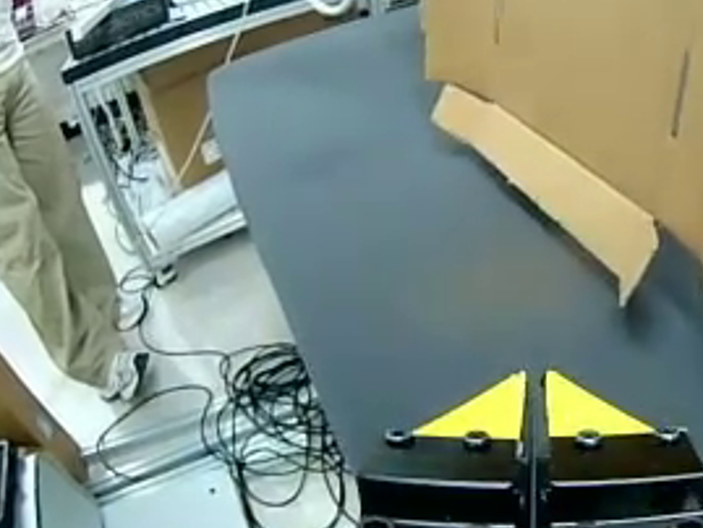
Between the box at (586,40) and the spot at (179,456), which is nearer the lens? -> The box at (586,40)
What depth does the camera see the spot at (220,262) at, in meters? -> About 1.758 m
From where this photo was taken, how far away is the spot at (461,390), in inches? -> About 10.5 in
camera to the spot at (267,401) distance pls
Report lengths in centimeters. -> About 127.8 cm
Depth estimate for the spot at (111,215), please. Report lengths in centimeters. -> About 223.0 cm
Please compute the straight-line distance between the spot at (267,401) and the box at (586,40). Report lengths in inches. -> About 45.6 in
